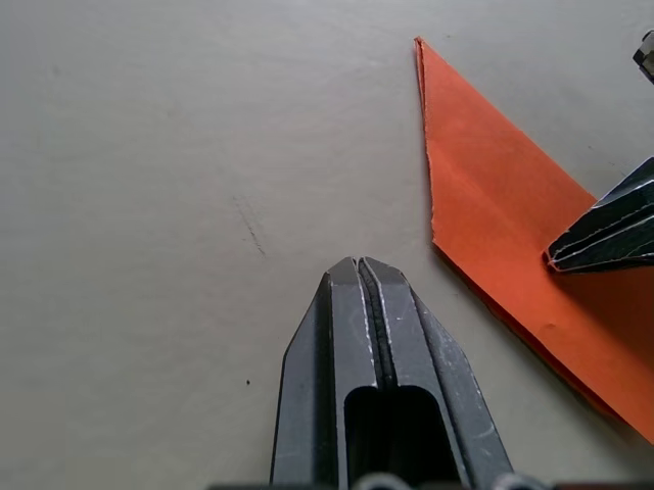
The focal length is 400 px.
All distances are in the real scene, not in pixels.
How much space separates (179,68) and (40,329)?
3.24 inches

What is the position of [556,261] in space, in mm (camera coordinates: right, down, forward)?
(71, 6, 123)

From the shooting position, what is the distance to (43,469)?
0.069 m

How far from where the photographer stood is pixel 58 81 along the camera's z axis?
0.106 metres

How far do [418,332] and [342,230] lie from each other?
0.049 m

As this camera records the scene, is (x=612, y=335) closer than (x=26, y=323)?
No

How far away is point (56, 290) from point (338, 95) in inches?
3.97

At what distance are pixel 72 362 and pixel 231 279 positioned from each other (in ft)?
0.117

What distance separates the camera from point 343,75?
5.63 inches

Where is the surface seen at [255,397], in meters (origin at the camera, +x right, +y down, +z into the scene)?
(-0.015, 0.033, 0.085)

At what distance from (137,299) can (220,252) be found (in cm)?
2.1

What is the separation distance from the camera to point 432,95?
0.150 metres

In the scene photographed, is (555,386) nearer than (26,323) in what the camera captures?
No

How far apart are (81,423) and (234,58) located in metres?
0.111

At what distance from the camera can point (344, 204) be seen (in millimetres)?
116

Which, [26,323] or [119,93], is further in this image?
[119,93]

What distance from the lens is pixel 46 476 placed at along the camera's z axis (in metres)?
0.069

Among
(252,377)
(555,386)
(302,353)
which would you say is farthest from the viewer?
(555,386)

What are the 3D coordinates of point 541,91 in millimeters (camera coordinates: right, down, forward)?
(96, -68, 178)

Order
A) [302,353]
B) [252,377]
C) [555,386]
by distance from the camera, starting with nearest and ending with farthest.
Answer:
[302,353]
[252,377]
[555,386]

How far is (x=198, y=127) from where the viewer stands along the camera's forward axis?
0.113 meters

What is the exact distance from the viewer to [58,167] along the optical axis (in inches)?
3.75

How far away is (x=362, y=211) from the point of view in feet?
0.381
